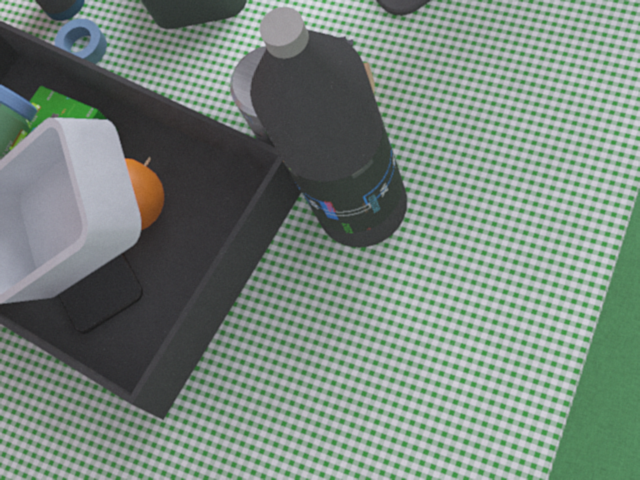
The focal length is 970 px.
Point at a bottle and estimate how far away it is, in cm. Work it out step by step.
Pixel: (328, 130)
Edge pixels: (273, 144), (378, 108)
Apparent size = √((378 − 273)² + (144 − 108)²) = 111 px
Physical size ≈ 8.6 cm
Distance from the camera = focal length × physical size / apparent size = 970 × 8.6 / 111 = 75.2 cm
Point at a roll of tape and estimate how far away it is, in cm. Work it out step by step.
Pixel: (78, 32)
Edge pixels: (62, 28), (106, 48)
Apparent size = √((106 − 62)² + (48 − 28)²) = 48 px
Physical size ≈ 5.5 cm
Distance from the camera = focal length × physical size / apparent size = 970 × 5.5 / 48 = 111.1 cm
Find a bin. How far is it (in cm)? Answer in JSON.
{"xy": [53, 209], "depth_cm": 89.7}
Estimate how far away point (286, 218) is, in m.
0.94
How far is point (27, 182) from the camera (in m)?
0.91
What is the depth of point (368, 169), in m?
0.78
